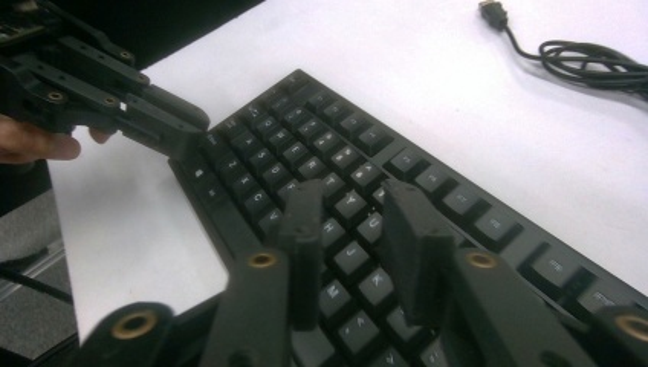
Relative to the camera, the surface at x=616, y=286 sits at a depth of 12.7 centimeters.
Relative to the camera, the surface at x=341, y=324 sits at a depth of 14.6 centimeters.
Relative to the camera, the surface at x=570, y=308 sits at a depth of 12.9 centimeters.
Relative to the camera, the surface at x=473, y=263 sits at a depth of 7.0 centimeters.
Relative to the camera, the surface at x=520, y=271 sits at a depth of 14.0 centimeters.
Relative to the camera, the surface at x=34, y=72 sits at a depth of 16.5 centimeters.
